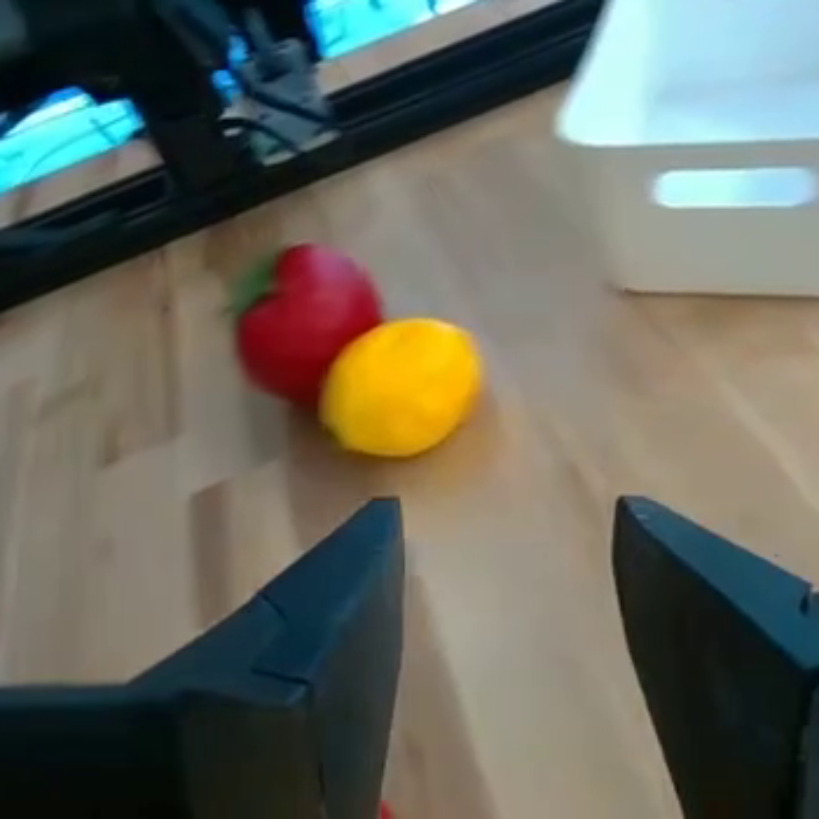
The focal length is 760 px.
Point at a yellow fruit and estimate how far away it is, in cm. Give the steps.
Position in the image: (403, 382)
Opposite edges: (324, 387), (480, 387)
Size in pixels = 480 - 324 = 156 px
Actual size ≈ 6.3 cm
Distance = focal length * actual size / size in pixels = 760 * 6.3 / 156 = 30.7 cm
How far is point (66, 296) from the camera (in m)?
0.48
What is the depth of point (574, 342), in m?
0.34
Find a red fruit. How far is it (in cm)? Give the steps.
Position in the image: (305, 300)
Opposite edges: (252, 380), (346, 255)
Size in pixels = sqrt((346 - 252)^2 + (380 - 255)^2) = 156 px
Actual size ≈ 6.7 cm
Distance = focal length * actual size / size in pixels = 760 * 6.7 / 156 = 32.6 cm
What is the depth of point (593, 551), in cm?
26.6
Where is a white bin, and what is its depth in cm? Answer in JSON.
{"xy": [726, 97], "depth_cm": 42.5}
